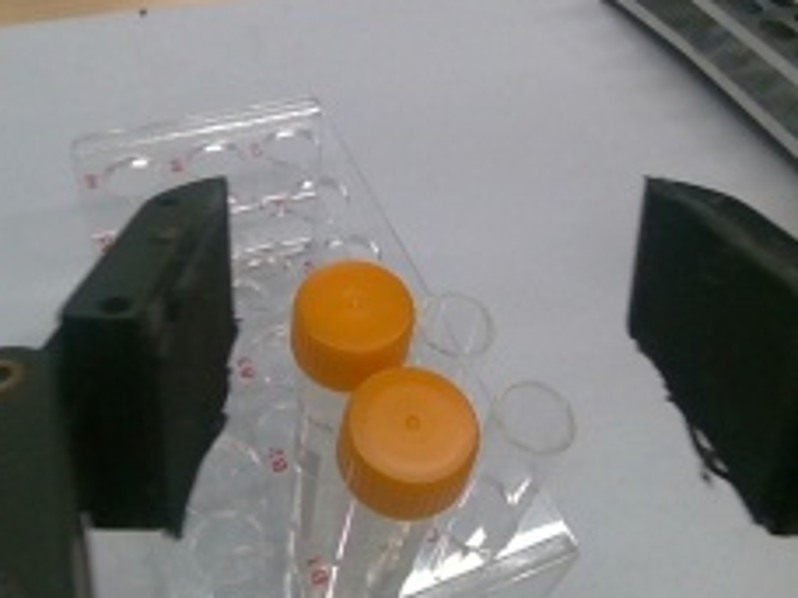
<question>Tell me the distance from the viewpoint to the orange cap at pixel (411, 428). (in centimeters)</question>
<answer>Around 11.3 centimeters.</answer>
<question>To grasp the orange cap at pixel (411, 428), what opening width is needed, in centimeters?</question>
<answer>Around 1.9 centimeters.</answer>
